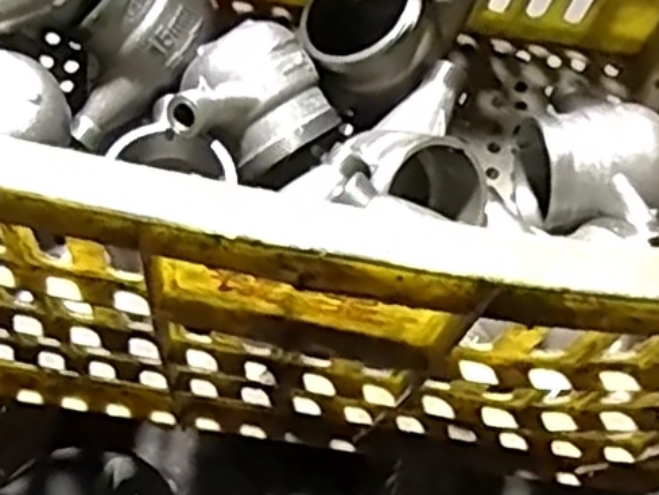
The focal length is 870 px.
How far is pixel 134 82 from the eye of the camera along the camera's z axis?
0.572 m

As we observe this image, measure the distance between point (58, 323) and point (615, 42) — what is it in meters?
0.473

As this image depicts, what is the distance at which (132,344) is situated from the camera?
1.283 feet

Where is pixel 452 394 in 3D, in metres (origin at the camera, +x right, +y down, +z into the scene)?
(0.054, 0.066, 0.395)

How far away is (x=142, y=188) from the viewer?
25.0 cm

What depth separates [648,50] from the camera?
2.172 feet

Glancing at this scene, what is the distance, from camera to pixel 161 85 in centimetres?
57.4

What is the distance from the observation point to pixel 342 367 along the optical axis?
0.394 metres

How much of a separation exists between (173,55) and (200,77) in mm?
48

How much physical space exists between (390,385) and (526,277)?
0.156m

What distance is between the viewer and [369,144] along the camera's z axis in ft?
1.770

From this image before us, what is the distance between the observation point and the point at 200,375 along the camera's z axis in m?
0.448

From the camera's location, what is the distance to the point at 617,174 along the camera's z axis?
1.788ft

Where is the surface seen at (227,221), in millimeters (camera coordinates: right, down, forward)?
(-30, -7, 248)

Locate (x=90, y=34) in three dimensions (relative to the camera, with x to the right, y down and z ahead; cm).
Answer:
(-15.2, -13.4, 55.3)
